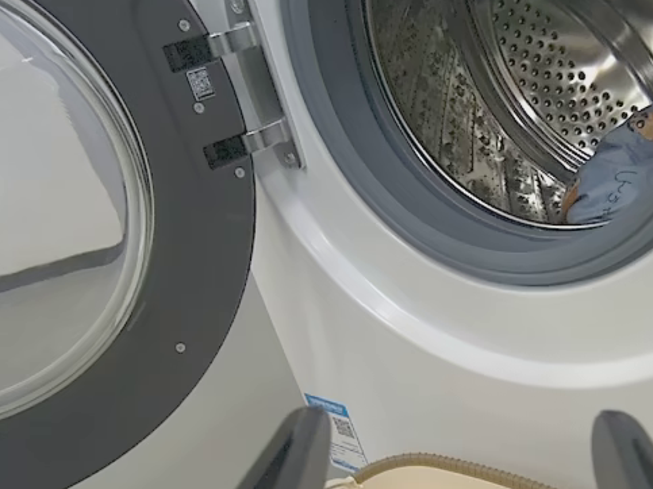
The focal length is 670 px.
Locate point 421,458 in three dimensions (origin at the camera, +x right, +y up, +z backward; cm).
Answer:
(8.1, -18.5, -55.5)

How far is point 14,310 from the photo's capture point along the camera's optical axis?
1.542 ft

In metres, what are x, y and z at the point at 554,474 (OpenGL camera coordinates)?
(0.185, -0.187, -0.505)

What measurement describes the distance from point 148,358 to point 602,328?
0.33 metres

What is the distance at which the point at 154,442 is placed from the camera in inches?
36.93

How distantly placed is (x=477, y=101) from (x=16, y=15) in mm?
442

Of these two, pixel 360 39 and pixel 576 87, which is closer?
pixel 360 39

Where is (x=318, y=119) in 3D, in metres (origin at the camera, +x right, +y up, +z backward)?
(-0.004, 0.095, -0.532)

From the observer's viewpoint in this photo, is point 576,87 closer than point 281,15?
No

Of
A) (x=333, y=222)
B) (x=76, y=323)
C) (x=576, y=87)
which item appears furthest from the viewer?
(x=576, y=87)

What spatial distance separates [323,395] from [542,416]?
26.7 cm

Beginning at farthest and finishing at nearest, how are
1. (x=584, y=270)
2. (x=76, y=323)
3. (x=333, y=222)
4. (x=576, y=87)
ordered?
1. (x=576, y=87)
2. (x=333, y=222)
3. (x=76, y=323)
4. (x=584, y=270)

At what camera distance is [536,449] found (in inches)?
19.94

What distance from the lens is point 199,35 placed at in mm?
512

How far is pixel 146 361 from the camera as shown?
0.52 m

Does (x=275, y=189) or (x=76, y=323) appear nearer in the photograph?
(x=76, y=323)

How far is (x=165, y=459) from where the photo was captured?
2.948 ft

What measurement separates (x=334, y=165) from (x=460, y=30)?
0.890 ft

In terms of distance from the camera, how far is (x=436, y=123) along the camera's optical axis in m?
0.68

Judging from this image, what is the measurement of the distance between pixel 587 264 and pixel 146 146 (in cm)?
31.3

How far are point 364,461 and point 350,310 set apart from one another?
0.21 metres

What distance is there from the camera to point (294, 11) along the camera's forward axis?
0.50 m

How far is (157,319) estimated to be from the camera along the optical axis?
1.707ft
